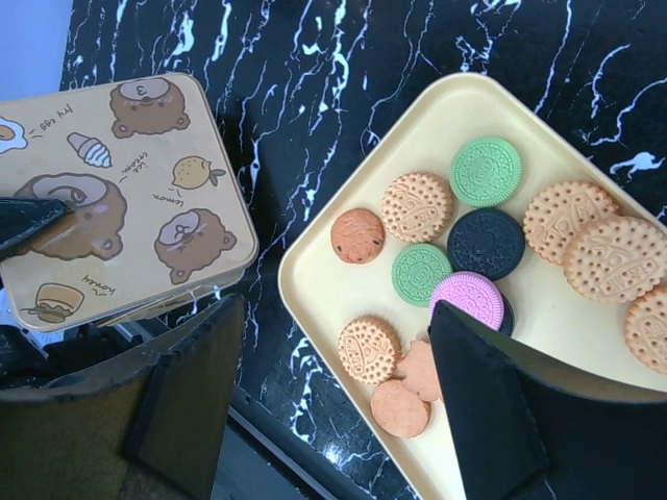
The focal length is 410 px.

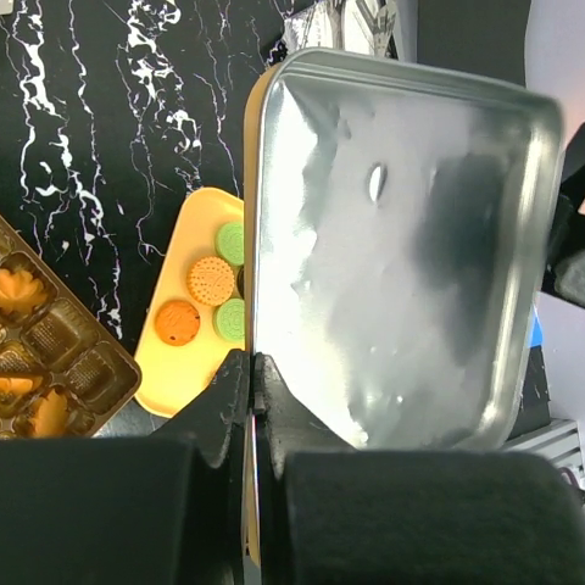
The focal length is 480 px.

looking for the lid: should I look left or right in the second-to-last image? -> left
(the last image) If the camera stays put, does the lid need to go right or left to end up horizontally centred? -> left
